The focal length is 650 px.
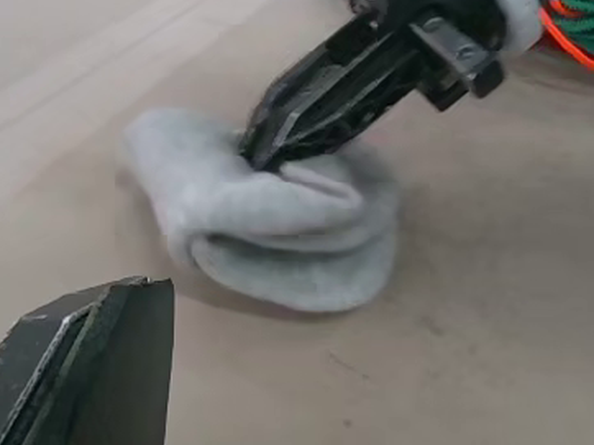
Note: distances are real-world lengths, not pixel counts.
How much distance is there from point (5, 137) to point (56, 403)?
0.29 m

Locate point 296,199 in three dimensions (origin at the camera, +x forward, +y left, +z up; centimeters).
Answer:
(23.2, 0.1, 0.8)

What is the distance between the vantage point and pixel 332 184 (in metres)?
0.24

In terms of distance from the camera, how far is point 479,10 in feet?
0.77

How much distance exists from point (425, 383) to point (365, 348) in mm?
25

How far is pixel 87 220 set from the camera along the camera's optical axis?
0.28 metres

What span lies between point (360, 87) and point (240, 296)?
9.1cm

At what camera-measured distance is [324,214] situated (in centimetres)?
23.4

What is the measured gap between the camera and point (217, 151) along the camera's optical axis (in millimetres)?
255

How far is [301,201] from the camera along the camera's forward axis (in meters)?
0.23

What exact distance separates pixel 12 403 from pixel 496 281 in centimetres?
22.6

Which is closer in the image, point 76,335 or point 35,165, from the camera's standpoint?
point 76,335

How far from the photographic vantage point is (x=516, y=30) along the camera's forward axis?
236mm

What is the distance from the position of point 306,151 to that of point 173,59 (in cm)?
16.3

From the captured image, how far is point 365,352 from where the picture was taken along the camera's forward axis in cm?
23.0

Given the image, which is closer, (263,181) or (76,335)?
(76,335)

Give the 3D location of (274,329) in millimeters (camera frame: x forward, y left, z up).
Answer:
(236, 8, -39)

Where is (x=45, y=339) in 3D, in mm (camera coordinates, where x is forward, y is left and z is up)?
(70, 27, -13)

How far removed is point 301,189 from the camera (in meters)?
0.24

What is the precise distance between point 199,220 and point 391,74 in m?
0.09
